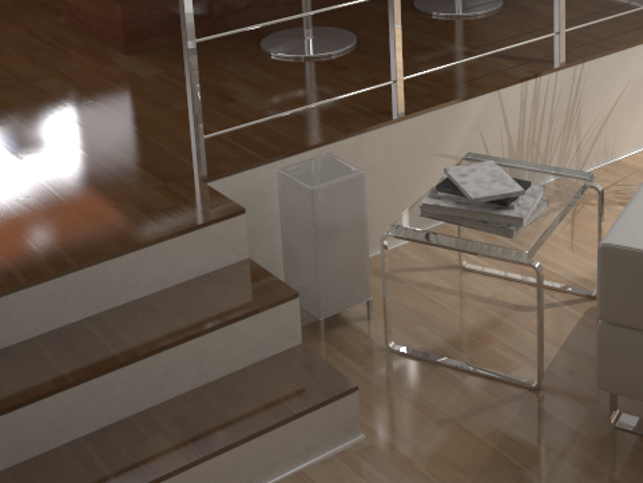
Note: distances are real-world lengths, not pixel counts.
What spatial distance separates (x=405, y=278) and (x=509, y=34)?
4.24 ft

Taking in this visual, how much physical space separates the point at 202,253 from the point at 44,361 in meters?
0.54

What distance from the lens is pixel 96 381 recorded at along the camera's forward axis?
2919 mm

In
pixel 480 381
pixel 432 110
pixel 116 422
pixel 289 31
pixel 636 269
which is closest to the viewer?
pixel 636 269

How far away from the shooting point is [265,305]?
3145mm

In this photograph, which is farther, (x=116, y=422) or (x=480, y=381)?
(x=480, y=381)

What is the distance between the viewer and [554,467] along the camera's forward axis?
9.87 ft

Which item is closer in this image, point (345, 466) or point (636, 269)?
point (636, 269)

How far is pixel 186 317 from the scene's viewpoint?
3.11 meters

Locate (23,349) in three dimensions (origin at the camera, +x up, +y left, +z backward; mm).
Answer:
(-261, 740, -3013)

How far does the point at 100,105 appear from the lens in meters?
4.12

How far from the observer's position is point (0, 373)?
9.59 feet

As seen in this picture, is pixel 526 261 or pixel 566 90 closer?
pixel 526 261

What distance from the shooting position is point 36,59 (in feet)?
15.2

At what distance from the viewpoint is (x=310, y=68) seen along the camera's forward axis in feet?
14.3

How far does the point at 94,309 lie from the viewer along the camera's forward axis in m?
3.14

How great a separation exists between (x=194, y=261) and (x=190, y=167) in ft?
1.37

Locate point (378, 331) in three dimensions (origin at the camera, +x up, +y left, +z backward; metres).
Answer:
(-0.25, -0.17, -3.59)

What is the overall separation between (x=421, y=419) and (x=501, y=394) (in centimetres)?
24

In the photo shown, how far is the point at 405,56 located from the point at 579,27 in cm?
66

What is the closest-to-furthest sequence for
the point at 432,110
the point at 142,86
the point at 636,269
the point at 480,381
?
the point at 636,269 → the point at 480,381 → the point at 432,110 → the point at 142,86

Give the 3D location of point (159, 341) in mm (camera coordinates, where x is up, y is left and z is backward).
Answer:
(-240, 402, -3015)

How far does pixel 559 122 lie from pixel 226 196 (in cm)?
142
